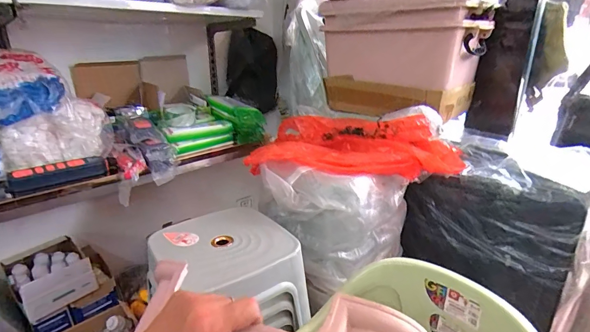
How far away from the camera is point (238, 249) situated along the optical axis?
2.214 ft

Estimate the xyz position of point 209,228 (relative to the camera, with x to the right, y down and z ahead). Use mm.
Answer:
(-181, 132, 739)

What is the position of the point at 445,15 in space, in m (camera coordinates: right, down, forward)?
(0.367, -0.369, 0.884)

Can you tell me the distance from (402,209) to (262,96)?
2.370 feet

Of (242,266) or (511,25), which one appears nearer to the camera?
(242,266)

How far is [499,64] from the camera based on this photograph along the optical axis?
3.909 ft

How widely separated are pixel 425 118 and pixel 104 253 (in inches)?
41.00

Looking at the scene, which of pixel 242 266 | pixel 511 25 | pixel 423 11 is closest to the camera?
pixel 242 266

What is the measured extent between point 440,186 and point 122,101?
947 mm

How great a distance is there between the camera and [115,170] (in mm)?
812

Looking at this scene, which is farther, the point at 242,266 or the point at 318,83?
the point at 318,83

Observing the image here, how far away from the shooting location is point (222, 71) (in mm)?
1266

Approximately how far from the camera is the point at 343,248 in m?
0.777

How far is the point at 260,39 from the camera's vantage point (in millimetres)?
1201

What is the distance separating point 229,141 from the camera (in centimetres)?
100.5

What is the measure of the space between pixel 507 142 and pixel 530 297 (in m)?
0.476

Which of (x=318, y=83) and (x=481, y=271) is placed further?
(x=318, y=83)

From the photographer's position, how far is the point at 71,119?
29.99 inches

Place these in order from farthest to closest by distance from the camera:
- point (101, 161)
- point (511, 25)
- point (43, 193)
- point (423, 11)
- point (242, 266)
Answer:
1. point (511, 25)
2. point (423, 11)
3. point (101, 161)
4. point (43, 193)
5. point (242, 266)

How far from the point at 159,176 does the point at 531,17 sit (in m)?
1.138

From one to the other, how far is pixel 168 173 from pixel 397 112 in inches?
23.42

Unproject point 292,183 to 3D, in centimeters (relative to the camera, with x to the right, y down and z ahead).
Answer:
(-0.7, 4.0, 80.6)

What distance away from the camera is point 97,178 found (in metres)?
0.786
